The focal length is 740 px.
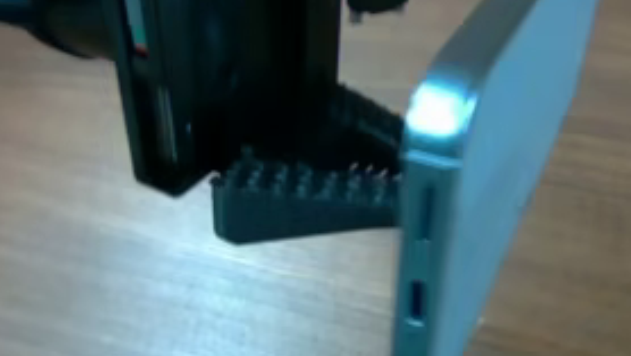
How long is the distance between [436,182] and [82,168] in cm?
54.4

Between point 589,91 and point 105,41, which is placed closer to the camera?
point 105,41

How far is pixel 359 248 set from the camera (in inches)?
19.51

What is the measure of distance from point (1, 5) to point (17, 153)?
1.468ft

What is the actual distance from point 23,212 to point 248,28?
1.509 feet

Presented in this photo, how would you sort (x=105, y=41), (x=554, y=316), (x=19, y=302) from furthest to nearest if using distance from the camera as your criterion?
(x=19, y=302) > (x=554, y=316) > (x=105, y=41)

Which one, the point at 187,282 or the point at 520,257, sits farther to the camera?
the point at 187,282

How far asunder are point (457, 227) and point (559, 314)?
14.22 inches

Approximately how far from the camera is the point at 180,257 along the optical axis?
536 millimetres

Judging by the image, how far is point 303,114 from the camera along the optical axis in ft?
0.749

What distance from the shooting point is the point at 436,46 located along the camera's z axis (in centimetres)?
55.3

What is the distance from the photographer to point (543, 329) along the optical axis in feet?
1.416

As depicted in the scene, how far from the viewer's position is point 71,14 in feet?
0.675

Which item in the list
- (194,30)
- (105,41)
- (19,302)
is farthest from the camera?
(19,302)

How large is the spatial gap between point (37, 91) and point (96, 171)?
112mm

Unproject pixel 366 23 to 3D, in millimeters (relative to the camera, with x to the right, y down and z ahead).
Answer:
(41, -118, 583)

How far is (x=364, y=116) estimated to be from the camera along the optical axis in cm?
22.9

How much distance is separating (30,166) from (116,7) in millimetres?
478

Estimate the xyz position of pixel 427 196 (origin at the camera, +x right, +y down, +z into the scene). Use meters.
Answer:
(0.015, 0.003, 0.099)

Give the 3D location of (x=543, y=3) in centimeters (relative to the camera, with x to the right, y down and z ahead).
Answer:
(3.9, -3.0, 12.5)

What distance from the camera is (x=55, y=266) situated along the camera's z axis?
1.862ft

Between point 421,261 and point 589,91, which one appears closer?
point 421,261

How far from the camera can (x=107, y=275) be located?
0.549 meters
